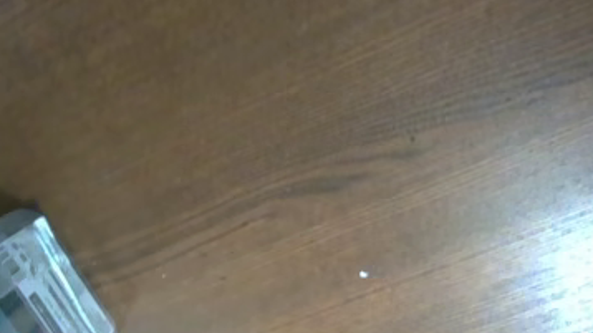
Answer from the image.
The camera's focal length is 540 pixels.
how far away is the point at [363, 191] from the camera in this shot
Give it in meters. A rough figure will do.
Depth: 0.33 m.
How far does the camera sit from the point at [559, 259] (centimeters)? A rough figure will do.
Around 34 cm.
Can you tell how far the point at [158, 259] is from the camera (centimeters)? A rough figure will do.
Close to 35 cm.
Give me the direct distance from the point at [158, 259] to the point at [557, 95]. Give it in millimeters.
That's roughly 265 mm.
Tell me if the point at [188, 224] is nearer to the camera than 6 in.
No.
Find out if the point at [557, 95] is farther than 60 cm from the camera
No.
